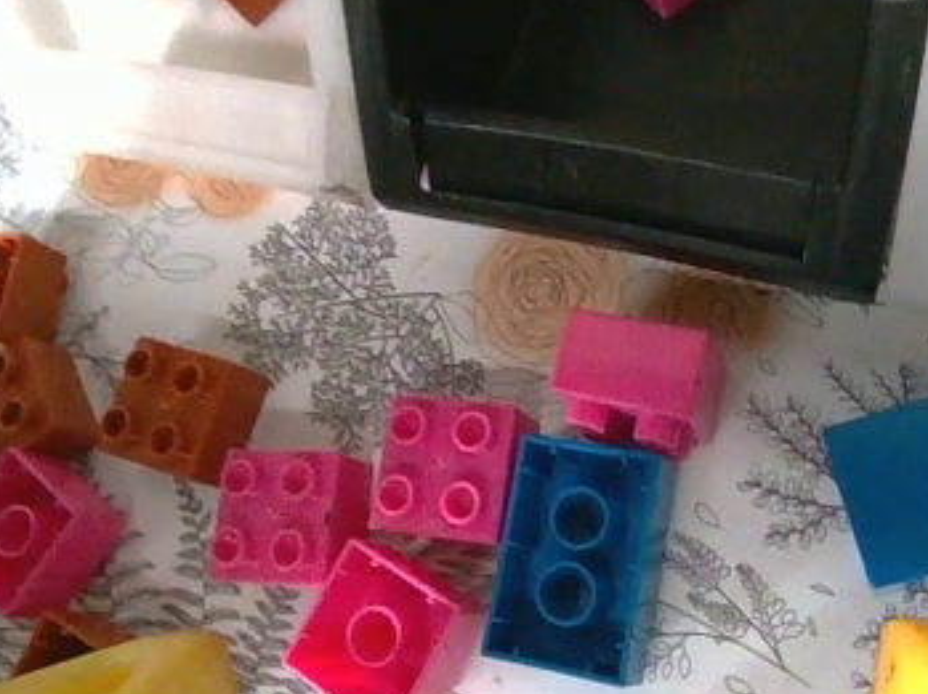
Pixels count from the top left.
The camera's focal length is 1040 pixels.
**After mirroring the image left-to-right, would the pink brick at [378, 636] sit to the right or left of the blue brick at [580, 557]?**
right

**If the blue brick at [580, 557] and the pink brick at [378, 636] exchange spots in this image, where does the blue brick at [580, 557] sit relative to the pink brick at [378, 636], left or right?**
left

